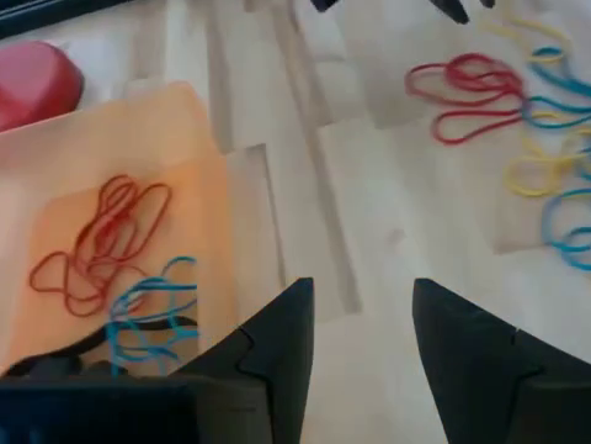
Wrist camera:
Prompt: Which side would I find the orange bin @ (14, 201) on relative to my fingers, left or right? Reply in plain English.
Response: From what I can see, left.

Prompt: tcp to the orange bin along the approach axis, how far
Reply in plain English.
Response: 20.7 cm or so.

